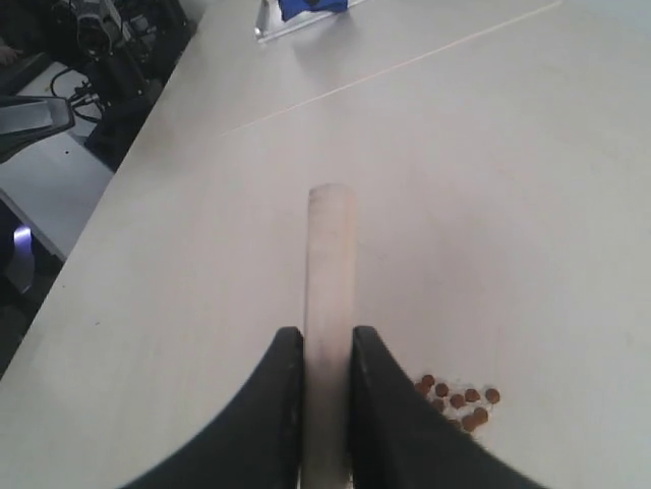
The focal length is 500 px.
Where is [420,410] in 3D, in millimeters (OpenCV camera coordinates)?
(16, 30, 82)

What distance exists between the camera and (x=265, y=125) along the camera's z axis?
0.739m

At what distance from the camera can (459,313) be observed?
34.3 centimetres

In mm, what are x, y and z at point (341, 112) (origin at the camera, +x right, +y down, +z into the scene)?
(24, -152, 679)

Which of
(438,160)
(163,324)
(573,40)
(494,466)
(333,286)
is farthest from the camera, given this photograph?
(573,40)

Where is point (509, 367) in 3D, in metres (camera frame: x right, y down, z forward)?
(0.110, 0.084, 0.299)

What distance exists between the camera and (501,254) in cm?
37.2

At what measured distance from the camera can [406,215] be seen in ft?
1.476

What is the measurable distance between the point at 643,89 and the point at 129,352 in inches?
20.69

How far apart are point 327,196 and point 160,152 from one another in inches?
29.92

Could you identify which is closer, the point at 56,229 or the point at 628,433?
the point at 628,433

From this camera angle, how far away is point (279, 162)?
62.7cm

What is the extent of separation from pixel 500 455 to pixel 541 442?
22 mm

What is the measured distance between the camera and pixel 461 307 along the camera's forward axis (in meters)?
0.347

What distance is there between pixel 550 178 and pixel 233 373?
0.299 m

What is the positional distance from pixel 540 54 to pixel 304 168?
31.4cm

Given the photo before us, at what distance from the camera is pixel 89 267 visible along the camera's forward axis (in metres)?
0.583

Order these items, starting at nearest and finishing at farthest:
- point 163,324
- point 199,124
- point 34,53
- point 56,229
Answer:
point 163,324, point 199,124, point 56,229, point 34,53

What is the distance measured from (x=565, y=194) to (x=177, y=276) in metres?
0.361

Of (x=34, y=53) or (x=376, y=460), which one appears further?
(x=34, y=53)

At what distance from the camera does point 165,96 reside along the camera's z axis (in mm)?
1083

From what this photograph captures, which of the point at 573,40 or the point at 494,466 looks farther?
the point at 573,40

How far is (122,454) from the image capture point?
13.80 inches
